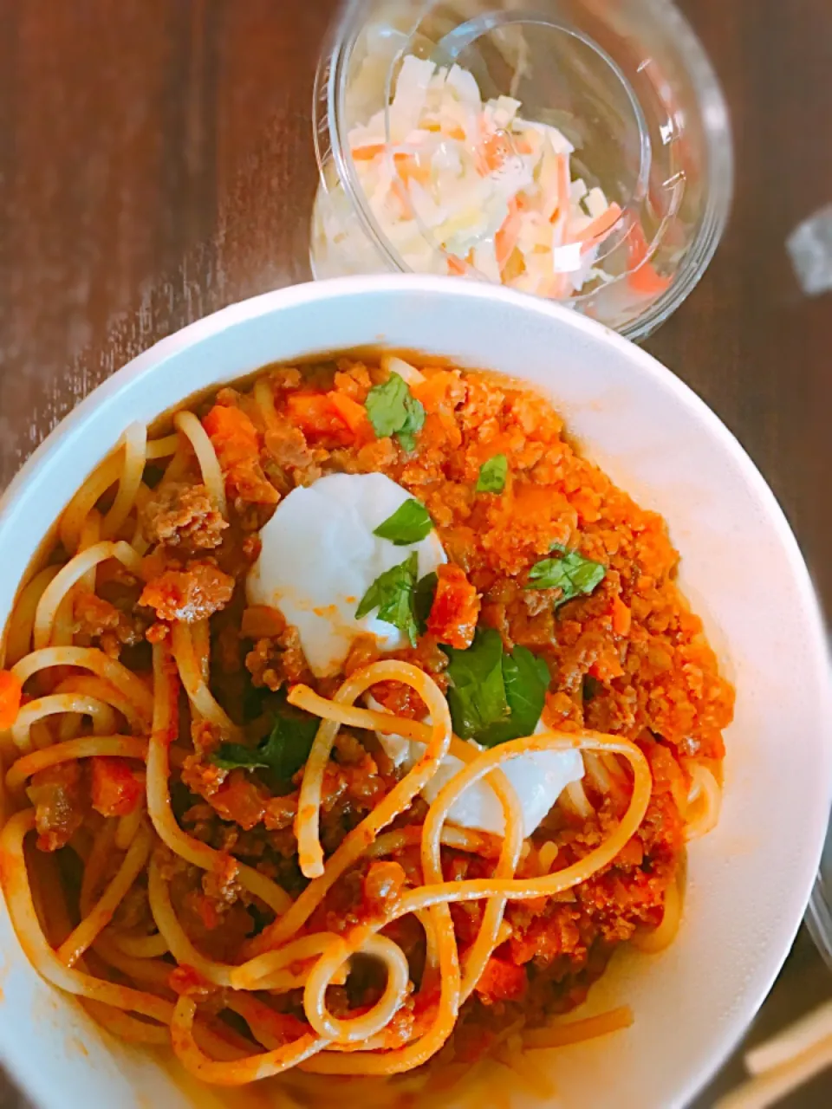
Operator: Which of the chopped basil garnish at (x=495, y=690) and the shredded cabbage at (x=478, y=186) is at the greater distance from the camera?
Robot: The shredded cabbage is farther.
Operator: In this picture, how far from the camera is the white cream dollop at (x=480, y=796), in inches? A rough figure will do.
Robot: Close to 12 in.
